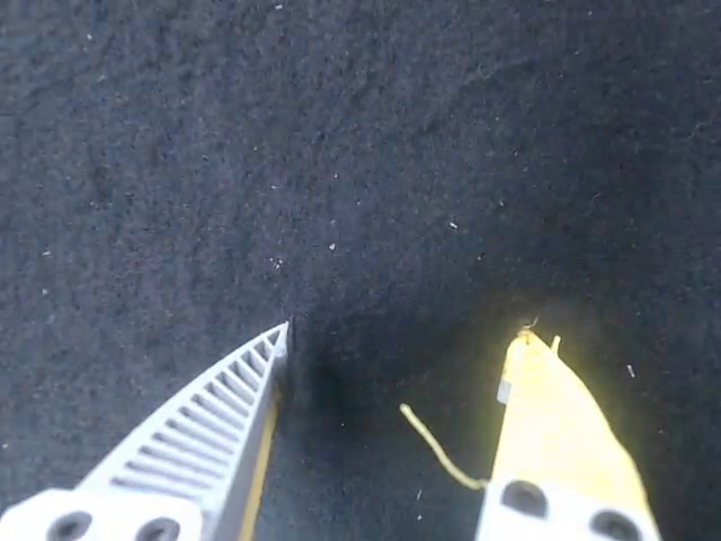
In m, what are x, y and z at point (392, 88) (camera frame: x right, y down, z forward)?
(0.012, -0.048, 0.141)

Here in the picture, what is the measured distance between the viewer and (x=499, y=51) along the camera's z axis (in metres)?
0.141

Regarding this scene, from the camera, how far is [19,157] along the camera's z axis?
146 mm

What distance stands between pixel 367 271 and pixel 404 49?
0.062m

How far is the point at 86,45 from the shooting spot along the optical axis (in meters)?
0.147

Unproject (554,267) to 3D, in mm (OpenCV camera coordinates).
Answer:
(54, 1, 135)

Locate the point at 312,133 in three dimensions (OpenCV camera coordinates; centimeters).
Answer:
(-1.0, -3.6, 14.2)

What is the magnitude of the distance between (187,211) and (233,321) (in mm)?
33

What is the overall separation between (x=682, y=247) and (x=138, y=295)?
0.477 feet

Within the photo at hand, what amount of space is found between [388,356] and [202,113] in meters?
0.085

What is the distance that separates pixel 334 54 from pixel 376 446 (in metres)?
0.107

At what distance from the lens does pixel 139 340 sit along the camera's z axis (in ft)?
0.458

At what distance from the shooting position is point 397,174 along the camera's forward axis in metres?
0.139

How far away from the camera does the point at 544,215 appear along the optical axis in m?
0.137

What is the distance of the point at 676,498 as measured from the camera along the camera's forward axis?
130 mm

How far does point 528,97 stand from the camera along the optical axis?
13.9 centimetres

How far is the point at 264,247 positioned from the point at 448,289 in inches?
2.02

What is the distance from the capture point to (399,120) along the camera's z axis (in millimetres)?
141
